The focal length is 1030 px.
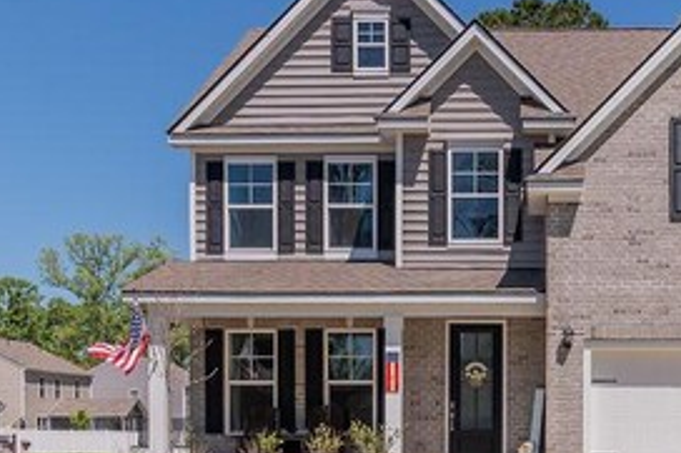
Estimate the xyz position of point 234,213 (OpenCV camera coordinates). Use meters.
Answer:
(-1.92, -0.23, 19.80)

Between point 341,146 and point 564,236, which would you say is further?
point 341,146

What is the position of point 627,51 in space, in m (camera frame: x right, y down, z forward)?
(5.92, -3.65, 20.89)

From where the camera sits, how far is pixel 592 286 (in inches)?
635

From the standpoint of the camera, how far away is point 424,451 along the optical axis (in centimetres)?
1818

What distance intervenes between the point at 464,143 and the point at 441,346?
3617 millimetres

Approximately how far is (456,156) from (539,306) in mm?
3275

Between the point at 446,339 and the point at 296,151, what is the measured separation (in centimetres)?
450

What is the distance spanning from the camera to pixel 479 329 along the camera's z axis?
18.1 m

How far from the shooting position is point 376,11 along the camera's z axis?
64.2 ft

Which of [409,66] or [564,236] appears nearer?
[564,236]

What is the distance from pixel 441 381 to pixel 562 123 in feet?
16.4

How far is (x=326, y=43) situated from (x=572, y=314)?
715 cm

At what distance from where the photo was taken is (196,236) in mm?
19854

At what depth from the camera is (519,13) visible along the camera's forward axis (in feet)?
156

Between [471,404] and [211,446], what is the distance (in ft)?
15.6

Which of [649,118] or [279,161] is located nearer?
[649,118]

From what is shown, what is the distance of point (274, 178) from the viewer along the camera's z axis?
1968 cm

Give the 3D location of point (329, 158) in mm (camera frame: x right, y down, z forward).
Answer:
(-173, -1248, 19459)

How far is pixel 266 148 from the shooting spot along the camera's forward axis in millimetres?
19622

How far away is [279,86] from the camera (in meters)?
19.7
